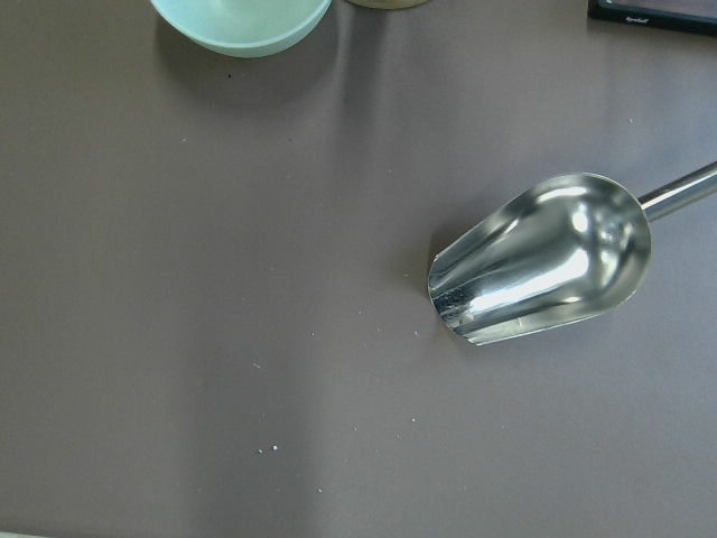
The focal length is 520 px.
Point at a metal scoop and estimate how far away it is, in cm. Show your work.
Pixel: (539, 259)
Opposite edges: (556, 178), (601, 313)
Size in pixels = sqrt((601 - 556)^2 + (313 - 178)^2) = 142 px
True size: about 9.7 cm
Depth = focal length * true size / size in pixels = 520 * 9.7 / 142 = 35.5 cm
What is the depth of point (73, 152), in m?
0.382
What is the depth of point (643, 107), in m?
0.384
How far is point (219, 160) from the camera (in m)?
0.382
